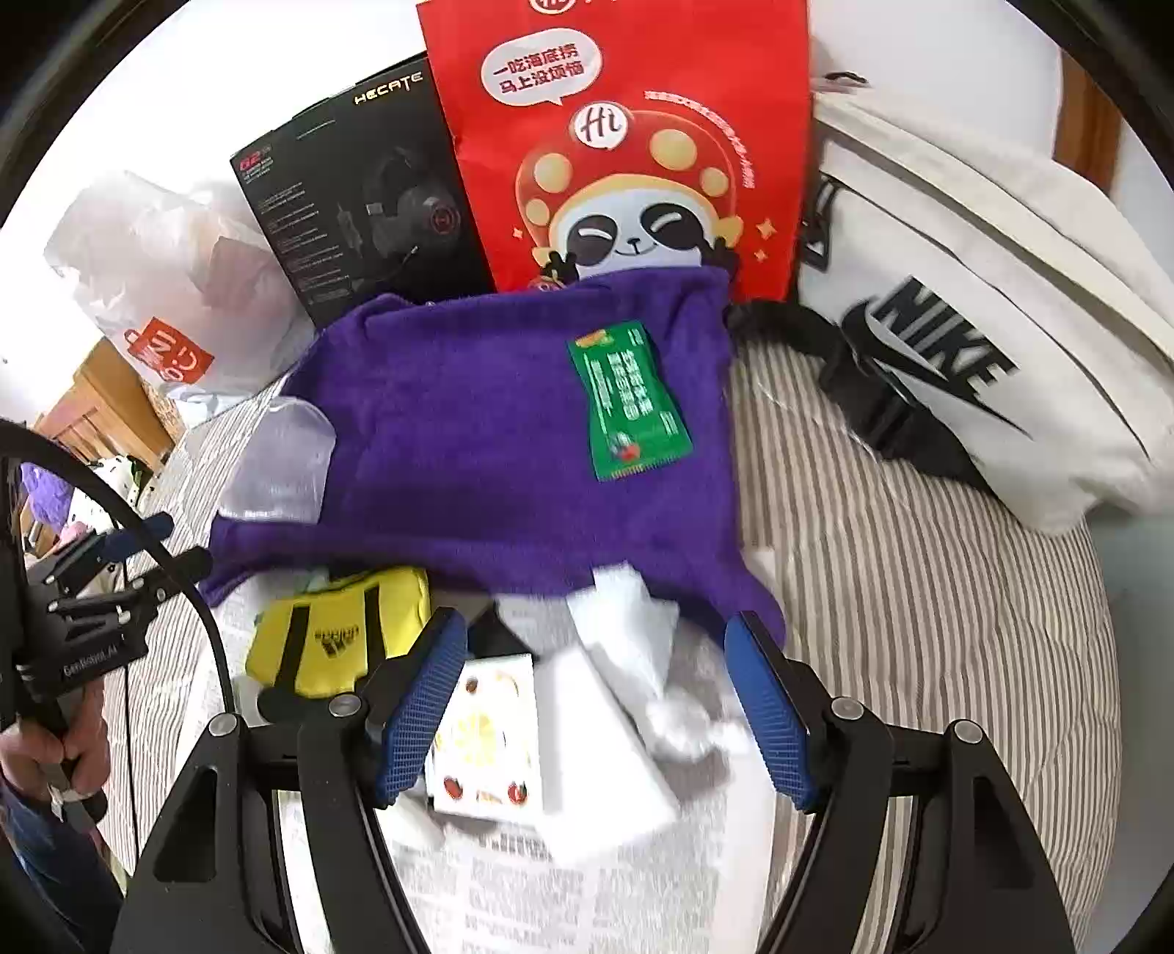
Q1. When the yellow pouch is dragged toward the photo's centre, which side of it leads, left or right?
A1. right

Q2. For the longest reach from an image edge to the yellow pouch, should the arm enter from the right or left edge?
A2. right

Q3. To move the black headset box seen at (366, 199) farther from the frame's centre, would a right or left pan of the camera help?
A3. right

